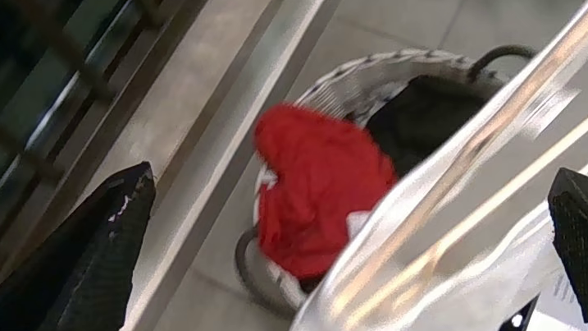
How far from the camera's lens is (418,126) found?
2.244 ft

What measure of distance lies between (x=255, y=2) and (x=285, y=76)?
0.735ft

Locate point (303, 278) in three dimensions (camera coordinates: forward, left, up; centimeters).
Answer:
(64.5, -1.1, -13.9)

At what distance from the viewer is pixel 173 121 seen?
809 millimetres

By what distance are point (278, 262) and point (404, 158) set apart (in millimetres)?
208

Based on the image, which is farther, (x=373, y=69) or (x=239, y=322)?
(x=239, y=322)

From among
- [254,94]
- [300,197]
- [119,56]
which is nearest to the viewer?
[300,197]

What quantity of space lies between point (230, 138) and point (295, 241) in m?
0.384

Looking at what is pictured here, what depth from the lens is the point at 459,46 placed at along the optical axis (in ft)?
3.694

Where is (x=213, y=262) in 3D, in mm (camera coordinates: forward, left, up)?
(1003, 152, -185)

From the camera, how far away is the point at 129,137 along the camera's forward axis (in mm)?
806

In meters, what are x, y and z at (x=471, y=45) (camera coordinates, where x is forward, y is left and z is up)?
(1.124, -0.372, 0.249)

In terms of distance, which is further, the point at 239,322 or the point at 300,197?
the point at 239,322

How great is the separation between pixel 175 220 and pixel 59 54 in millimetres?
339

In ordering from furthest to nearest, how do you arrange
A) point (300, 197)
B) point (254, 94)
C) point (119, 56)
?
point (254, 94), point (119, 56), point (300, 197)

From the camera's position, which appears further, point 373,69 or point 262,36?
point 262,36

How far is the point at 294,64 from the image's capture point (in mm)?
1106

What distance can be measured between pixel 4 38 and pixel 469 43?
866 mm

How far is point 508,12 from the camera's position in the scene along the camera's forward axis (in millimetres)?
1144

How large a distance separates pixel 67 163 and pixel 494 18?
2.938 feet

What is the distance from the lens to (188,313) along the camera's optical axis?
96.9 cm

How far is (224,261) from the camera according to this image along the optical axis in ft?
3.281

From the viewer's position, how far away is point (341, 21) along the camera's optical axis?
119.1 centimetres
